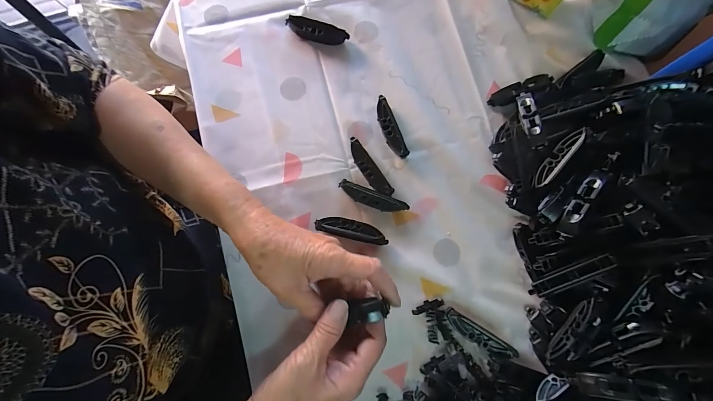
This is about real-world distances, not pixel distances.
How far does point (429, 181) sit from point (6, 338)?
35.6cm

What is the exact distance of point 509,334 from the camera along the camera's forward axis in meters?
0.32

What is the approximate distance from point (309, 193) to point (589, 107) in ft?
1.05

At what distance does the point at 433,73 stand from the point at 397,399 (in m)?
0.38

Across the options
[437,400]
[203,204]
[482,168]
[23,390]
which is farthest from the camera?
[482,168]

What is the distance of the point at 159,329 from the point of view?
0.29 m

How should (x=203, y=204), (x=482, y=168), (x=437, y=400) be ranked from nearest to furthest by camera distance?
1. (x=203, y=204)
2. (x=437, y=400)
3. (x=482, y=168)

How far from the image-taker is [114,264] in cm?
24.5

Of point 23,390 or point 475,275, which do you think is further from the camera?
point 475,275

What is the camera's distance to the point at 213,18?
39.1cm

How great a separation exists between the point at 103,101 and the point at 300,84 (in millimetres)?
198

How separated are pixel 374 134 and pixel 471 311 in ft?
0.76

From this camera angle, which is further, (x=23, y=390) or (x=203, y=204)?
(x=203, y=204)

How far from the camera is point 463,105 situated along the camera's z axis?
375mm

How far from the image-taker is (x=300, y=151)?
363 millimetres

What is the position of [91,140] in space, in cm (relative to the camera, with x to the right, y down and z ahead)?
(-24.2, -5.5, 27.5)

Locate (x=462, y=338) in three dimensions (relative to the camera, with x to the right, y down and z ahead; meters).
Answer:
(0.114, 0.149, 0.325)

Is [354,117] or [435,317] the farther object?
[354,117]

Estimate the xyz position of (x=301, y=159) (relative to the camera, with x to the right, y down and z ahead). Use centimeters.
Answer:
(-6.6, -4.9, 36.2)

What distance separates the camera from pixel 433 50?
382mm

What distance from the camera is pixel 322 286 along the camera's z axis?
292 mm

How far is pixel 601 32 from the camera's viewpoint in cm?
37.8

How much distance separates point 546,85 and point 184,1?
478mm
